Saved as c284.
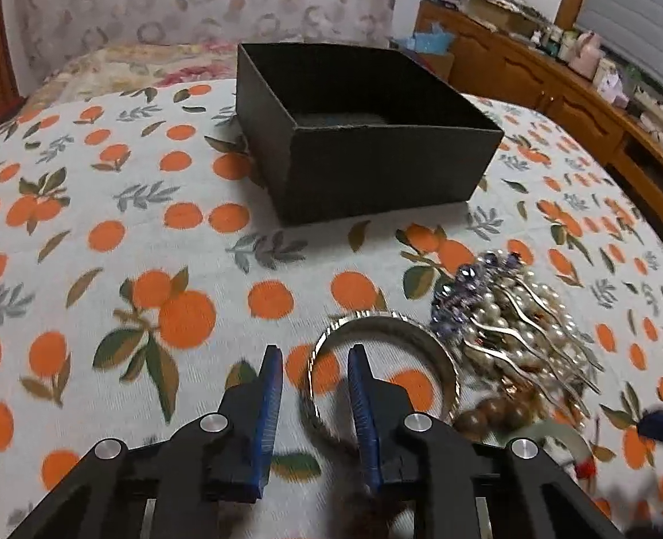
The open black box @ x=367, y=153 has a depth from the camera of 15 centimeters.
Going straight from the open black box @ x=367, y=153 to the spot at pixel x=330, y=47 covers 13 centimeters.
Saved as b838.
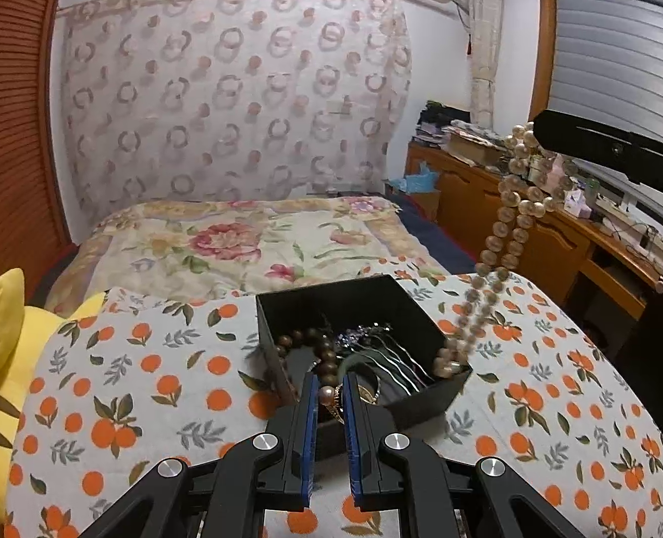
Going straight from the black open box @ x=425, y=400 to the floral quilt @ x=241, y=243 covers 94 centimeters.
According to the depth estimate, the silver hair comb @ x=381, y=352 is 26 centimeters from the camera.
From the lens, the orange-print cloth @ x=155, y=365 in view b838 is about 24 centimeters away.
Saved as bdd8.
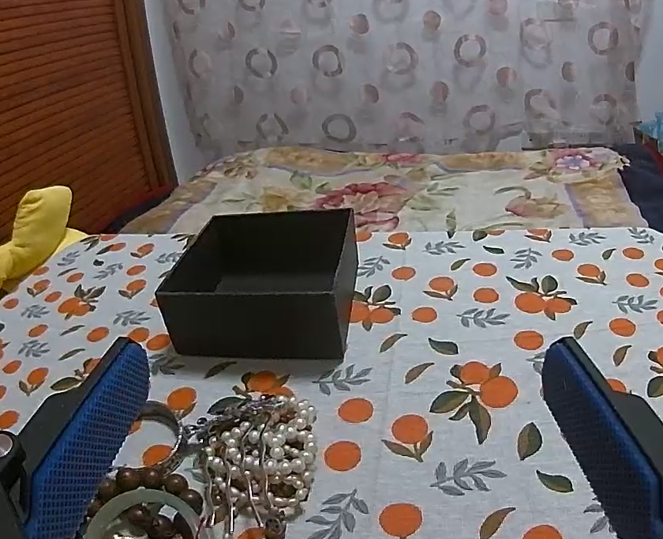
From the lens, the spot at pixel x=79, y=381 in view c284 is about 11 centimeters away.
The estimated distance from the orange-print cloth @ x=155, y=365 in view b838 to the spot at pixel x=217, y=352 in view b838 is 6 centimeters.
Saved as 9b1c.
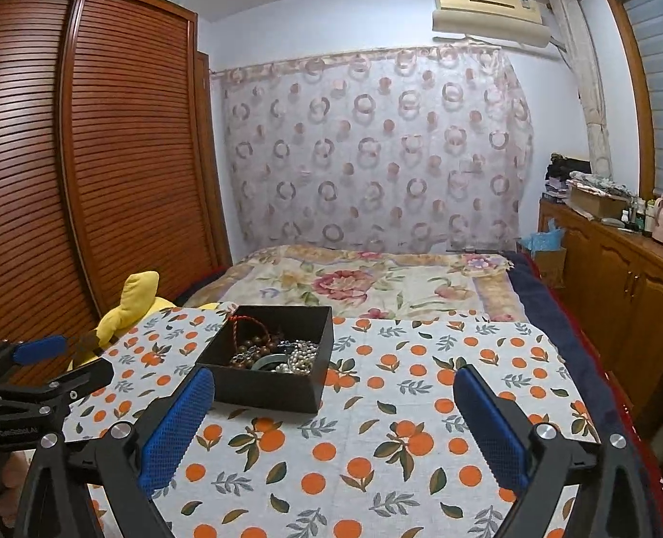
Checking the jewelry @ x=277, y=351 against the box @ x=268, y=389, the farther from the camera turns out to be the jewelry.
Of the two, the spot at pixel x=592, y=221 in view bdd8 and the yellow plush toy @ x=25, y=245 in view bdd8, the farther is the spot at pixel x=592, y=221 in view bdd8.
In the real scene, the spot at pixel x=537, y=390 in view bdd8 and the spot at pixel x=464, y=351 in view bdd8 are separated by 6 centimeters, point to point.
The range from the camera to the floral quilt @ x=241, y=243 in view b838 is 103 centimeters.
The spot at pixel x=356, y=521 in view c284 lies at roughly 10 centimeters from the camera.
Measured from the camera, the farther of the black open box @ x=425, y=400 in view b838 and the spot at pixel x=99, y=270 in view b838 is the spot at pixel x=99, y=270 in view b838.
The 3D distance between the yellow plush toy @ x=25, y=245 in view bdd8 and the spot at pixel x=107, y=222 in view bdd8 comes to 62 centimeters.
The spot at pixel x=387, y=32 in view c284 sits 182 centimeters from the camera.
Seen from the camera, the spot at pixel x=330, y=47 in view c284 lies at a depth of 22 centimeters.
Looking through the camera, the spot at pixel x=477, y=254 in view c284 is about 19 centimeters away.
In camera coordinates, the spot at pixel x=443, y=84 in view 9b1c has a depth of 168 centimeters.
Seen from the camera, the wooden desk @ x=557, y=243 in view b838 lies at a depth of 114 centimeters.
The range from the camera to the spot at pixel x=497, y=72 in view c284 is 138 centimeters.
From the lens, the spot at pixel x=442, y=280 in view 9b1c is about 119 centimeters away.
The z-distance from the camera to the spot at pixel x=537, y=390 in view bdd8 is 28 centimeters.
